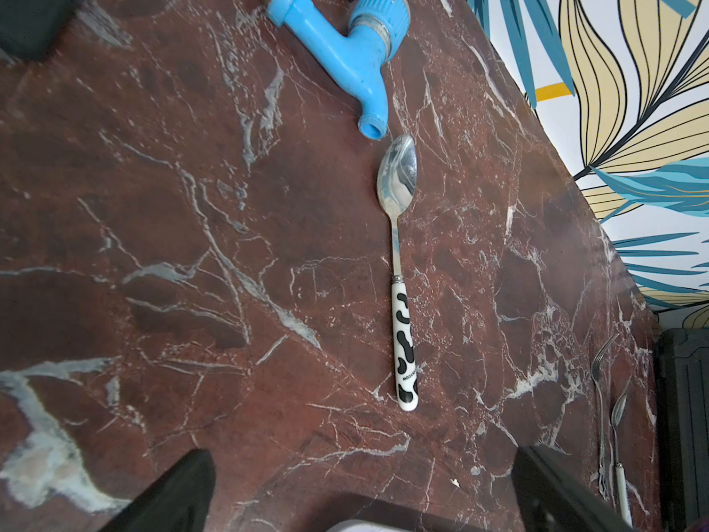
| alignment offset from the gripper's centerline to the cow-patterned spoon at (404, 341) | right: 29 millimetres, down: 46 millimetres |
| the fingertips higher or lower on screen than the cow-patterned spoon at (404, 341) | lower |
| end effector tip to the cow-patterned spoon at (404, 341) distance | 127 millimetres |
